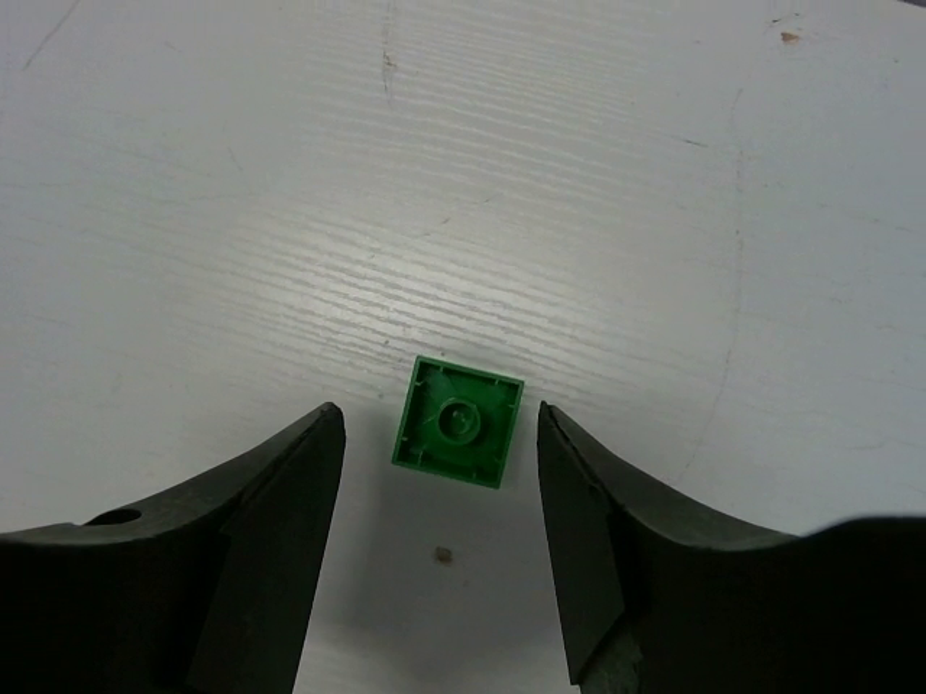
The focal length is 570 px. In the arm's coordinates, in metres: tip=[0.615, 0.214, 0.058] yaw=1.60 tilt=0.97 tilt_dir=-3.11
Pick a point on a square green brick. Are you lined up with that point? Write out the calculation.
Square green brick: at (460, 411)
Going straight down, the gripper lands at: (441, 417)
Offset right in the image ≈ 0.005 m
Offset up in the image ≈ 0.002 m
Image right, in the arm's axes = (cos(yaw), sin(yaw)) = (cos(1.60), sin(1.60)) = (-0.029, 1.000)
Image up, in the arm's axes = (-sin(yaw), cos(yaw)) = (-1.000, -0.029)
Move = offset right × image right + offset up × image up = 0.005 × (-0.029, 1.000) + 0.002 × (-1.000, -0.029) = (-0.002, 0.005) m
Goal = tip + move = (0.615, 0.214) + (-0.002, 0.005) = (0.613, 0.219) m
Distance to move = √((-0.002)² + 0.005²) = 0.005 m
Lined up (within 0.02 m)? 0.005 < 0.02, so yes
